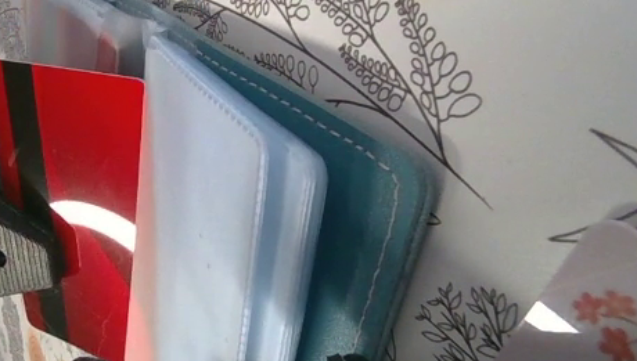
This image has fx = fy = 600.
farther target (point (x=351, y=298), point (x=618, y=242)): point (x=351, y=298)
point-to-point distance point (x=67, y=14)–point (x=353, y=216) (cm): 10.5
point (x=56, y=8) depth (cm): 15.3
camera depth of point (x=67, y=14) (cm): 15.0
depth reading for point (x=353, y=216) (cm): 9.1
